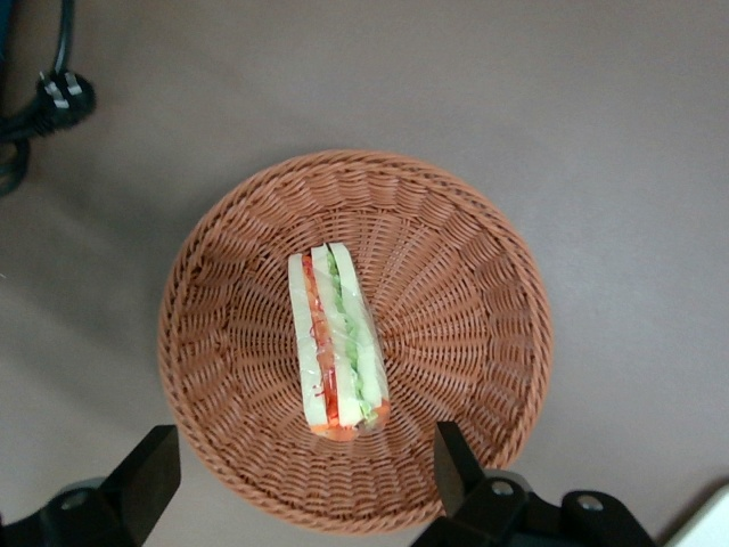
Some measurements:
How far into the scene is the basket at pixel (478, 296), counting from the camera in mm? -> 360 millimetres
Who's farther from the camera here, the spot at pixel (521, 527) or the spot at pixel (74, 117)? -> the spot at pixel (74, 117)
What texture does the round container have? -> It has a woven texture with a braided rim.
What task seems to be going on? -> picking or placing food
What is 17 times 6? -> 102
Give an estimate of the distance between the spot at pixel (223, 303) and the spot at pixel (521, 527). (Unit: mm) -> 307 millimetres
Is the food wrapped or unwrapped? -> wrapped in clear plastic
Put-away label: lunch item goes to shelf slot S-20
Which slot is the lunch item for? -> S-20
